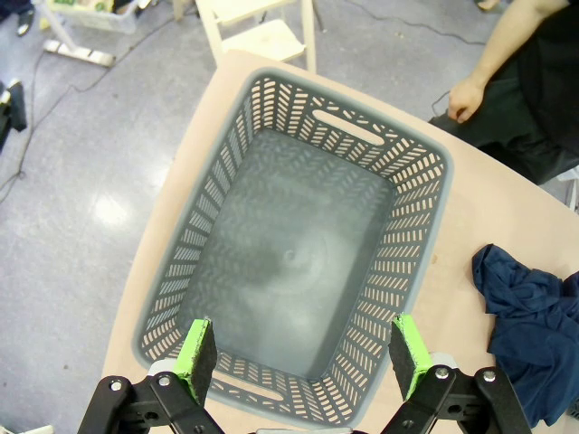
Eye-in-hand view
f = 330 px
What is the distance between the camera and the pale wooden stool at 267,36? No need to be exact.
46 inches.

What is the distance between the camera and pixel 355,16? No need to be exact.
57 inches.

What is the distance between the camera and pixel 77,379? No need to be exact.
44 inches.

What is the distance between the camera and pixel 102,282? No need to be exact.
46 inches.

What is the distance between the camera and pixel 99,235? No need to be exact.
47 inches.

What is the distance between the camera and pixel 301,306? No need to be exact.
16 inches.

